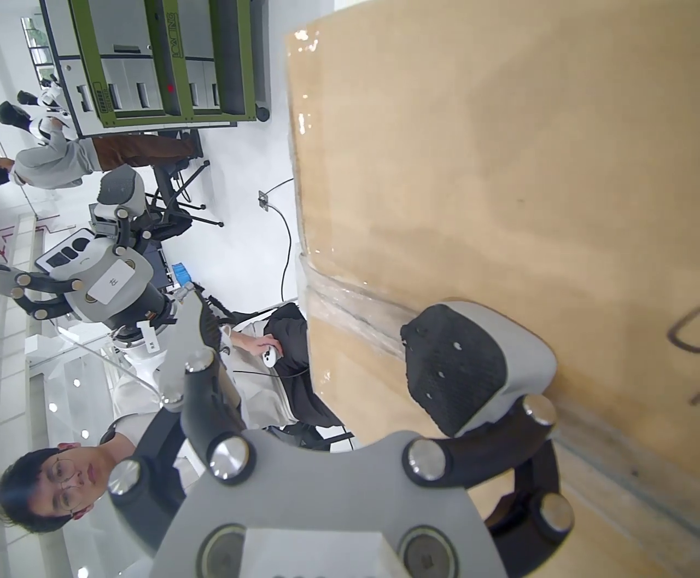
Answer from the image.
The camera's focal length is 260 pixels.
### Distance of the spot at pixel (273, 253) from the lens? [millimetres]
Around 1974 millimetres.

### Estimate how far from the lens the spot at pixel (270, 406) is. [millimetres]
I'd say 909 millimetres.

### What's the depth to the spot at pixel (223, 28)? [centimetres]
Roughly 117.9 centimetres from the viewpoint.

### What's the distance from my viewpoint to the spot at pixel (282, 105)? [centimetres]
Approximately 133.2 centimetres.

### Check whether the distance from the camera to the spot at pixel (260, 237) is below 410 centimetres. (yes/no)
Yes.

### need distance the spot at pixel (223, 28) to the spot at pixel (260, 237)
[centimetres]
Best guess: 123.9 centimetres.

